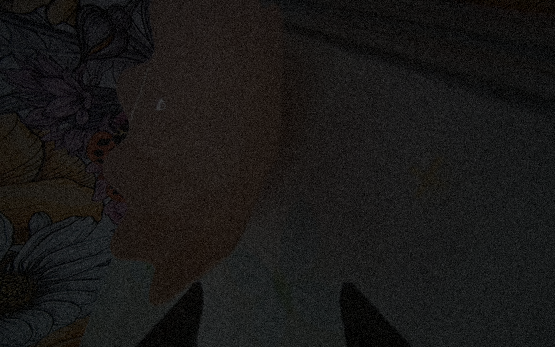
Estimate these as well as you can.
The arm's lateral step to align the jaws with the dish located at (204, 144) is 8 cm to the left.
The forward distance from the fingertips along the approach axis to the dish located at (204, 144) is 16 cm.
